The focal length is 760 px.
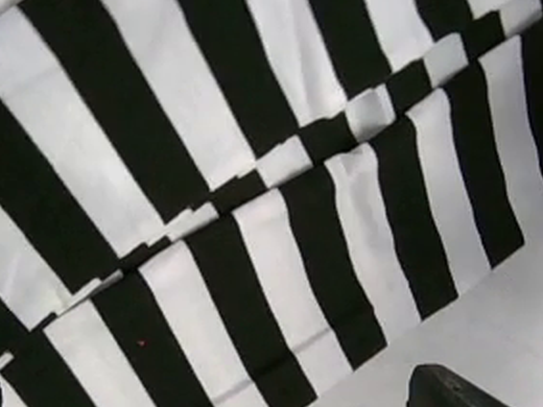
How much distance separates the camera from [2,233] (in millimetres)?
229

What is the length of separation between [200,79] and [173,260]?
63 millimetres

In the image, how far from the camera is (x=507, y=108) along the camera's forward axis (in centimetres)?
31.4

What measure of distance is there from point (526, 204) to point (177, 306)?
0.169 metres

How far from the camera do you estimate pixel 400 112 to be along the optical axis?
0.957 ft

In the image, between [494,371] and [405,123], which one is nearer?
[405,123]

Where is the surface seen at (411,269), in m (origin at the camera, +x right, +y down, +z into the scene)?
(0.060, 0.029, 0.326)

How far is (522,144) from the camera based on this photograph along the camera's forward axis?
0.328 metres

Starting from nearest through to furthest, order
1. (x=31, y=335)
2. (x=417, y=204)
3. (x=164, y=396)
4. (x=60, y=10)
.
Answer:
(x=60, y=10)
(x=31, y=335)
(x=164, y=396)
(x=417, y=204)

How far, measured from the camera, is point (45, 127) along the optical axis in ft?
0.736

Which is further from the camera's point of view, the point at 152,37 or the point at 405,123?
the point at 405,123

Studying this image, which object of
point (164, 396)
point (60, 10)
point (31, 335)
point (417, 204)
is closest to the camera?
point (60, 10)

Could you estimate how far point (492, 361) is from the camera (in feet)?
1.261

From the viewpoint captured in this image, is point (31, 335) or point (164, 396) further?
point (164, 396)

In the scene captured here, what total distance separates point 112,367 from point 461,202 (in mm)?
159

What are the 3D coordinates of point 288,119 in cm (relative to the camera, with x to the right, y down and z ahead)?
(0.6, -2.8, 26.6)

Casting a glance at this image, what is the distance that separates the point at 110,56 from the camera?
0.741ft

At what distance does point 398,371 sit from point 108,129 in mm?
189

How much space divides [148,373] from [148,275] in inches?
1.63

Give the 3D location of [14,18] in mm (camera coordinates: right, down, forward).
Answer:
(-71, -50, 209)

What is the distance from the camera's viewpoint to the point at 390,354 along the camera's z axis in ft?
1.121

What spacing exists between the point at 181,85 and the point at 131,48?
0.067ft

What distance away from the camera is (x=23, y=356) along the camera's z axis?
247mm
